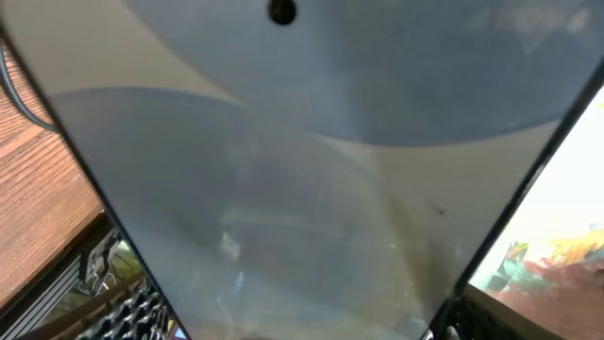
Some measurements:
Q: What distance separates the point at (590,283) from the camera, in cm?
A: Around 122.4 cm.
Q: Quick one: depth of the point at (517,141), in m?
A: Maybe 0.051 m.
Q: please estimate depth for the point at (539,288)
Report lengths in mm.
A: I'd estimate 1292 mm.
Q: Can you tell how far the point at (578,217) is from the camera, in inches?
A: Roughly 41.4 in from the viewpoint.
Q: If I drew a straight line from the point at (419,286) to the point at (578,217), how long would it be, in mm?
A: roughly 1360 mm
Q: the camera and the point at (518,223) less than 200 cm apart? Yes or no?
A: yes
